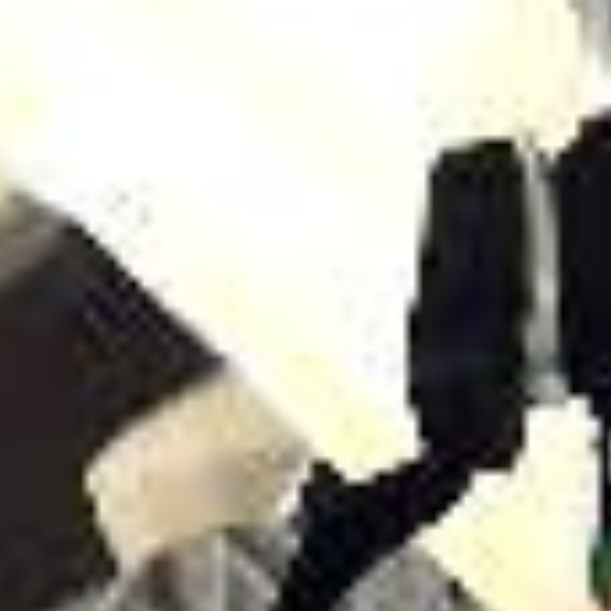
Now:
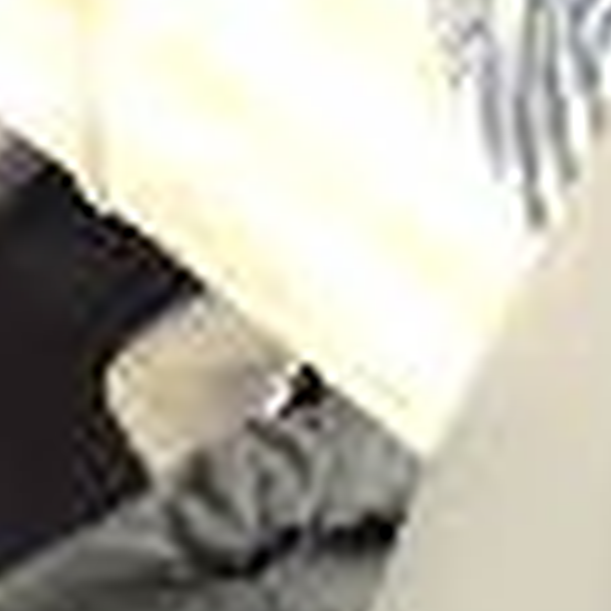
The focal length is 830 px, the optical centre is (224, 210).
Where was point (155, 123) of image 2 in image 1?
[102, 72]
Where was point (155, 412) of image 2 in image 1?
[143, 514]
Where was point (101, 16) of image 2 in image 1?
out of view
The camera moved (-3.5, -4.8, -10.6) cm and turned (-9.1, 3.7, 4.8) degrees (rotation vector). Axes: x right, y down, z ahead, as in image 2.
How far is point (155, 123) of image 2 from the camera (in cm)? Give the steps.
Match in image 1: (102, 72)
Lens distortion: small
With the camera's turn undone = (102, 72) rotated by (9.1, -3.7, -4.8) degrees = (23, -57)
Parallax in y = -57 - 123 = -180 px
Pixels from centre = -57 - 210 = -267 px
Depth = (focal length * move down - pixels from centre * move ahead) / parallax = (830 * (-4.8) - (-267) * (-10.6)) / (-180) = (-3984 - 2830.2) / (-180) = -6814.2 / (-180) = 37.9 cm
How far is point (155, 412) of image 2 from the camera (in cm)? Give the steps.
Match in image 1: (143, 514)
Lens distortion: too large to triangulate
Depth ≈ 90.6 cm
